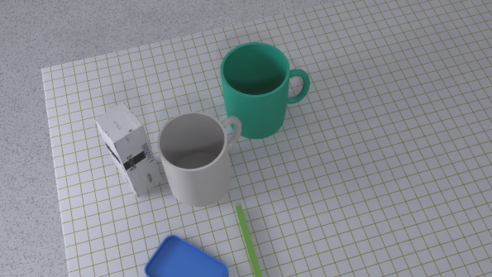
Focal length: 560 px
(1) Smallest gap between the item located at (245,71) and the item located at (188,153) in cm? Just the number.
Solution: 1
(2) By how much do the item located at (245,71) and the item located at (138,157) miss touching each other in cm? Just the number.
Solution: 13
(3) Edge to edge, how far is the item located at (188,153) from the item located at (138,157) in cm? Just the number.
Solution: 1
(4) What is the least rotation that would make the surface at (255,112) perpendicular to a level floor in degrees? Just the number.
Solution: 1
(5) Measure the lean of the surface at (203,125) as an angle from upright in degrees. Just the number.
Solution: 0
